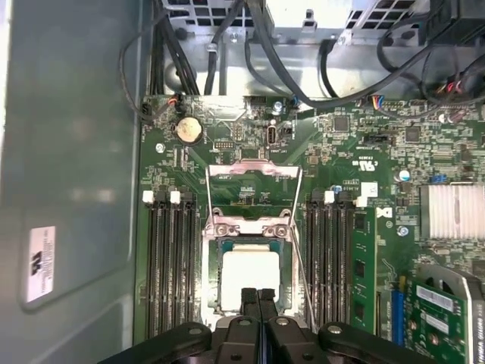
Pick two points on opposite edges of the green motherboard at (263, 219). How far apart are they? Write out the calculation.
Real size ≈ 22.8 cm
Edges: (138, 219), (433, 219)
Size in the image = 433 - 138 = 295 px
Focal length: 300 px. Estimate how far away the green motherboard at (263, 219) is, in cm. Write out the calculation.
Distance from the camera = focal length * real size / size in the image = 300 * 22.8 / 295 = 23.2 cm
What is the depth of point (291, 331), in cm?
10.4
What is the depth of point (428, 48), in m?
0.22
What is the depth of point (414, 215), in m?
0.24
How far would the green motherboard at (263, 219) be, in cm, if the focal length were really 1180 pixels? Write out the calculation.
Distance from the camera = focal length * real size / size in the image = 1180 * 22.8 / 295 = 91.2 cm
